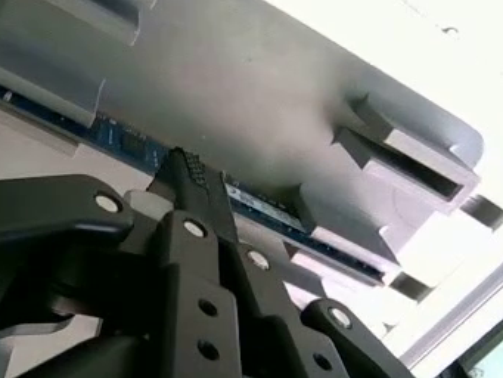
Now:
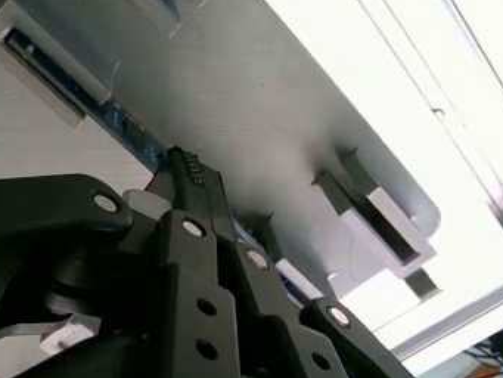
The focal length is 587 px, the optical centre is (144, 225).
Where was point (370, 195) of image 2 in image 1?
[388, 140]
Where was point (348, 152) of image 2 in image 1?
[360, 101]
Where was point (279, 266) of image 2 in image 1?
[316, 235]
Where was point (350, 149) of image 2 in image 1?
[361, 98]
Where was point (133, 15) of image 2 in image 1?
[103, 32]
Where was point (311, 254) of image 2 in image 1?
[353, 212]
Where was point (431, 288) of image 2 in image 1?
[499, 214]
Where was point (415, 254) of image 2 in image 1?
[458, 187]
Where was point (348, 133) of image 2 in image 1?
[356, 81]
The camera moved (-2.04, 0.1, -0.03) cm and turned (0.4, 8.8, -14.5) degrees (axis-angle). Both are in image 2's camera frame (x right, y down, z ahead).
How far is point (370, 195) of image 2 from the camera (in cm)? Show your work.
Same point in image 1: (388, 140)
Lens distortion: small
Without the rotation = (388, 140) rotated by (-0.4, -8.8, 14.5) degrees = (301, 198)
Disparity in x = 301 − 370 = -69 px
Pixels from centre = 301 − 144 = 157 px
Depth = (focal length × move right − pixels from centre × move ahead) ÷ disparity = (587 × (-2.04) − 157 × (-0.03)) ÷ (-69) = (-1197.48 − (-4.71)) ÷ (-69) = -1192.77 ÷ (-69) = 17.3 cm
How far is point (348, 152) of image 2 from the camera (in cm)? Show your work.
Same point in image 1: (360, 101)
Lens distortion: small
Without the rotation = (360, 101) rotated by (-0.4, -8.8, 14.5) degrees = (285, 155)
Disparity in x = 285 − 348 = -63 px
Pixels from centre = 285 − 144 = 141 px
Depth = (focal length × move right − pixels from centre × move ahead) ÷ disparity = (587 × (-2.04) − 141 × (-0.03)) ÷ (-63) = (-1197.48 − (-4.23)) ÷ (-63) = -1193.25 ÷ (-63) = 18.9 cm
